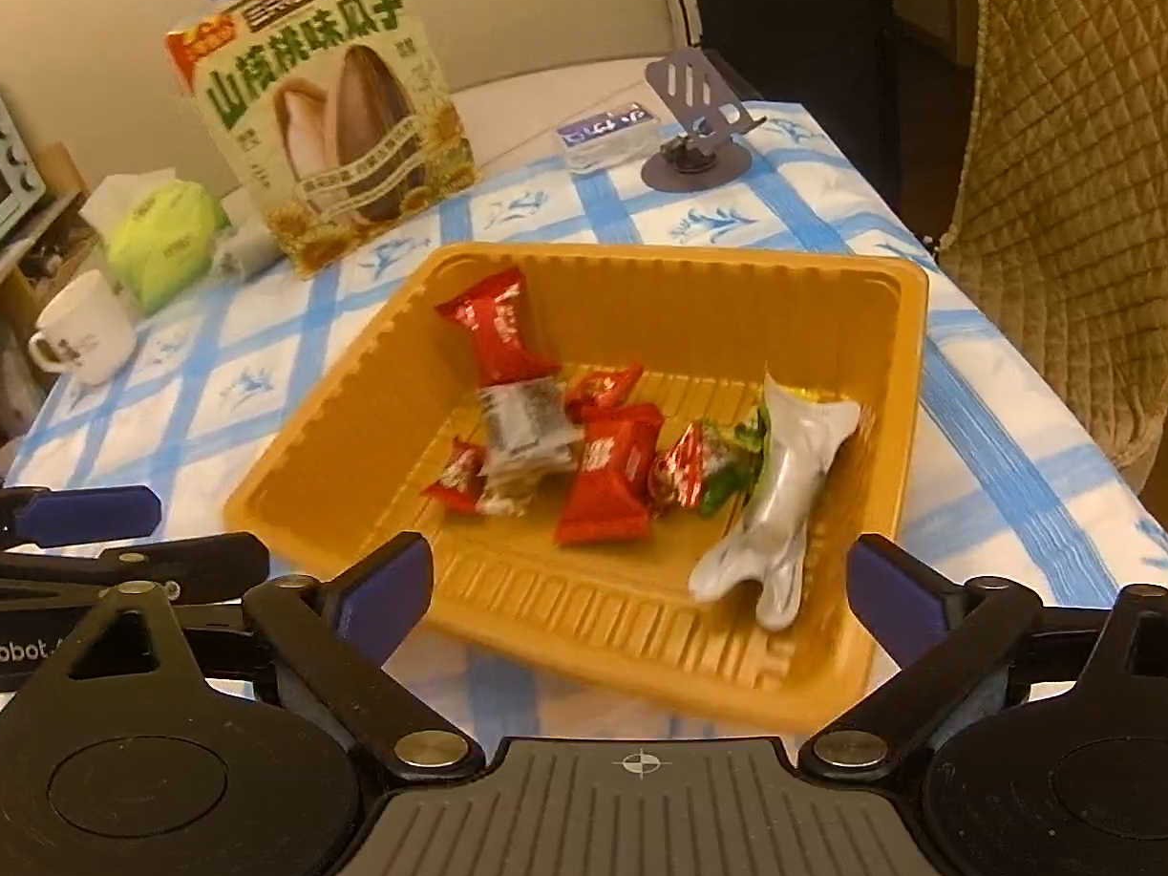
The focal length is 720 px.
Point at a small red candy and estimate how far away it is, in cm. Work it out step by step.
Location: (606, 505)
Opposite edges: (600, 540), (617, 409)
Size in pixels = √((617 − 600)² + (540 − 409)²) = 132 px
Physical size ≈ 6.0 cm
Depth = focal length × physical size / size in pixels = 720 × 6.0 / 132 = 32.7 cm
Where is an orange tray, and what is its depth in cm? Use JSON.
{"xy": [606, 613], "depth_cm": 28.8}
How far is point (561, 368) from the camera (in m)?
0.397
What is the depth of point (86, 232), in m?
1.120
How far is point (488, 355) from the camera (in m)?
0.378
